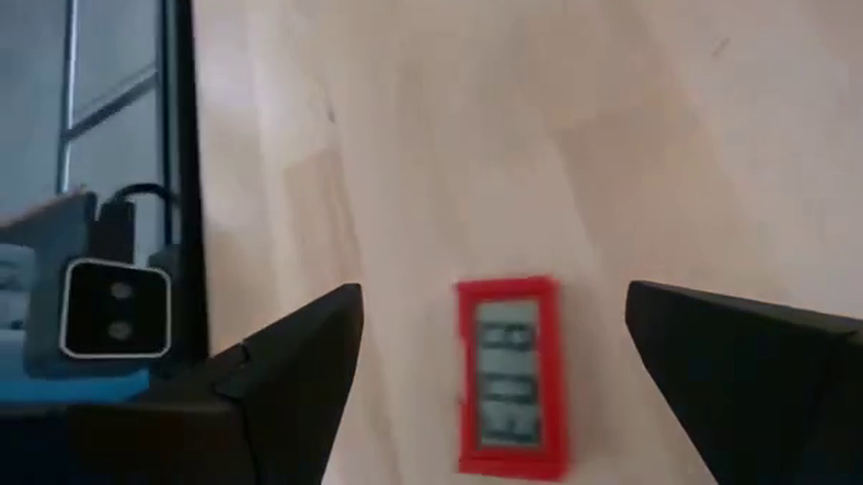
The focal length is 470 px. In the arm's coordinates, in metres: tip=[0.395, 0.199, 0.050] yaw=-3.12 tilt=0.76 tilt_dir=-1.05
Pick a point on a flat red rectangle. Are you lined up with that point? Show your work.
Flat red rectangle: at (508, 378)
Spot straight below the gripper: (550, 320)
Gap right in the image ≈ -0.015 m
Gap up in the image ≈ -0.019 m
Image right, in the arm's axes = (cos(yaw), sin(yaw)) = (cos(-3.12), sin(-3.12)) = (-1.000, -0.022)
Image up, in the arm's axes = (-sin(yaw), cos(yaw)) = (0.022, -1.000)
Move = gap right × image right + gap up × image up = -0.015 × (-1.000, -0.022) + (-0.019) × (0.022, -1.000) = (0.015, 0.019) m
New position = tip + move = (0.395, 0.199) + (0.015, 0.019) = (0.410, 0.218) m
Length of the move = √(0.015² + 0.019²) = 0.024 m
Lined up (within 0.02 m)? 0.024 ≥ 0.02, so no
